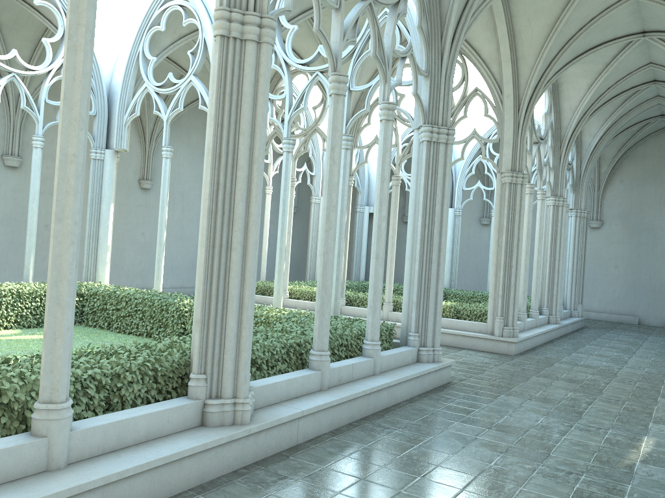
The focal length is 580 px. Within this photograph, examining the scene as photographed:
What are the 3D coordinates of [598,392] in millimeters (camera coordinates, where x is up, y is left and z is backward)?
(-2327, -4302, -9317)

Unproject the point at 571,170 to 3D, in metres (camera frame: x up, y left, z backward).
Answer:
(2.63, -7.98, -19.21)

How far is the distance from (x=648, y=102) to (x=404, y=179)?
9144mm

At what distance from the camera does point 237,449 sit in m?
5.04

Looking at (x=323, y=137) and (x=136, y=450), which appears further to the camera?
(x=323, y=137)

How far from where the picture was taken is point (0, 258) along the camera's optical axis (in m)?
16.0

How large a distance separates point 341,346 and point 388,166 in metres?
2.61

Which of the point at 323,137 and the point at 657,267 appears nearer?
the point at 323,137

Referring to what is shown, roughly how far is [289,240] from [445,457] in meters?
11.3

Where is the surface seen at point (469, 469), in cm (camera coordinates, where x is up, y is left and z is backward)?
(-208, -130, -544)

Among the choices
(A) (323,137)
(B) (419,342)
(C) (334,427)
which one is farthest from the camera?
(A) (323,137)

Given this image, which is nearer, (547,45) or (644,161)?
(547,45)

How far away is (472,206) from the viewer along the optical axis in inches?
1050

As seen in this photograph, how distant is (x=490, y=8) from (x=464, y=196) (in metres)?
15.3

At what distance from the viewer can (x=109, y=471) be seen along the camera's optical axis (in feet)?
12.9

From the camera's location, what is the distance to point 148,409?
4667 mm

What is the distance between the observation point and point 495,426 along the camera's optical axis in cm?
693

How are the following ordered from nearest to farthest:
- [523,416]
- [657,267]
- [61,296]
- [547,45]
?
[61,296] → [523,416] → [547,45] → [657,267]

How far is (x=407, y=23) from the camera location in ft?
31.2

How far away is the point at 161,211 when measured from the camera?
12586mm

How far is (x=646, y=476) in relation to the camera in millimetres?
5576

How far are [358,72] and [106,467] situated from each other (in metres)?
12.3

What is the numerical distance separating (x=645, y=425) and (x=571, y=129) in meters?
11.0
